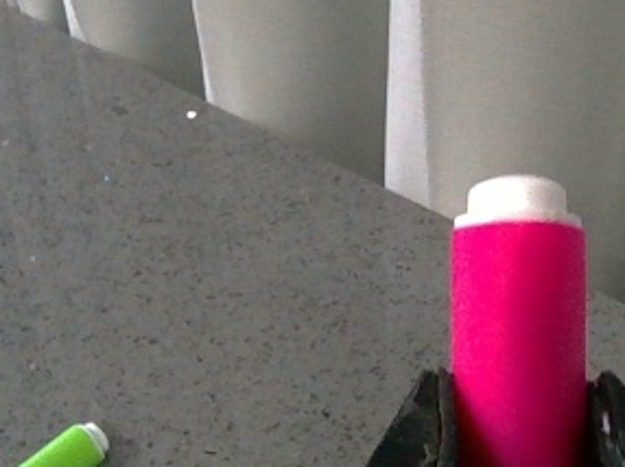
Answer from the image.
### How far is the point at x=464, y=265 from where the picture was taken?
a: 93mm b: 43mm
a

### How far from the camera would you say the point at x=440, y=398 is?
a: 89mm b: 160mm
a

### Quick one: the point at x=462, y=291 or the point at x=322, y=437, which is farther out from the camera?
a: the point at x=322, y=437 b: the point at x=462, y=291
a

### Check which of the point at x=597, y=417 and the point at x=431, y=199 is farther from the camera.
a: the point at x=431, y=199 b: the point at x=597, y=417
a

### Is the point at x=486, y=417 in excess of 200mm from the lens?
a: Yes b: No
b

